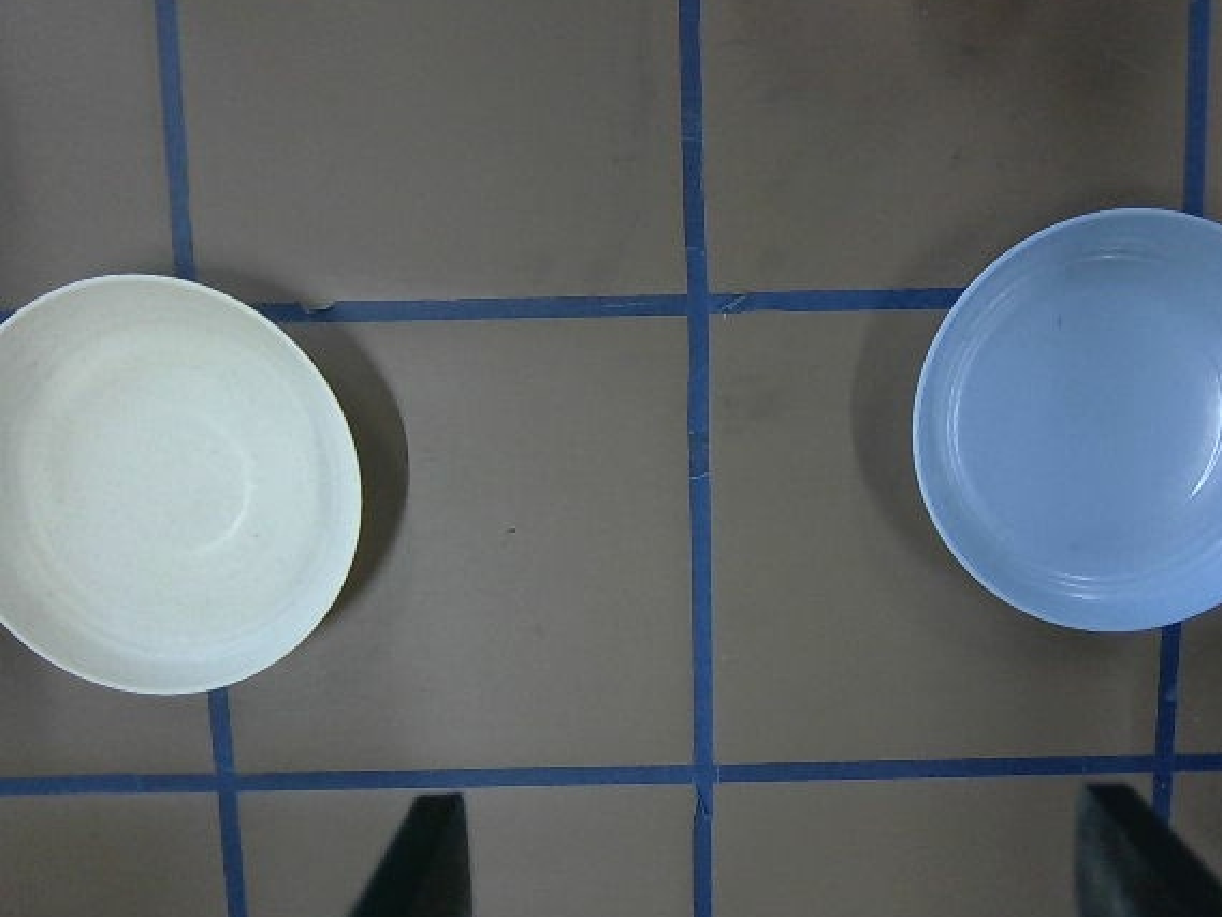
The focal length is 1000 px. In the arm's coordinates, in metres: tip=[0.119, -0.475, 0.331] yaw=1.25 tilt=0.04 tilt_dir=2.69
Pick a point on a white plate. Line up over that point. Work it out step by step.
White plate: at (183, 499)
Where the gripper would land: (714, 517)
Gap right in the image ≈ -0.261 m
Gap up in the image ≈ 0.015 m
Image right, in the arm's axes = (cos(yaw), sin(yaw)) = (cos(1.25), sin(1.25)) = (0.315, 0.949)
Image up, in the arm's axes = (-sin(yaw), cos(yaw)) = (-0.949, 0.315)
Move = gap right * image right + gap up * image up = -0.261 * (0.315, 0.949) + 0.015 * (-0.949, 0.315) = (-0.096, -0.243) m
Goal = tip + move = (0.119, -0.475) + (-0.096, -0.243) = (0.023, -0.718) m
Distance to move = sqrt((-0.096)^2 + (-0.243)^2) = 0.261 m
Lined up before moving (within 0.02 m)? 0.261 >= 0.02, so no
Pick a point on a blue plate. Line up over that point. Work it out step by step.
Blue plate: at (1124, 419)
Where the gripper would land: (714, 517)
Gap right in the image ≈ 0.202 m
Gap up in the image ≈ 0.045 m
Image right, in the arm's axes = (cos(yaw), sin(yaw)) = (cos(1.25), sin(1.25)) = (0.315, 0.949)
Image up, in the arm's axes = (-sin(yaw), cos(yaw)) = (-0.949, 0.315)
Move = gap right * image right + gap up * image up = 0.202 * (0.315, 0.949) + 0.045 * (-0.949, 0.315) = (0.021, 0.206) m
Goal = tip + move = (0.119, -0.475) + (0.021, 0.206) = (0.140, -0.269) m
Distance to move = sqrt(0.021^2 + 0.206^2) = 0.207 m
Lined up before moving (within 0.02 m)? 0.207 >= 0.02, so no
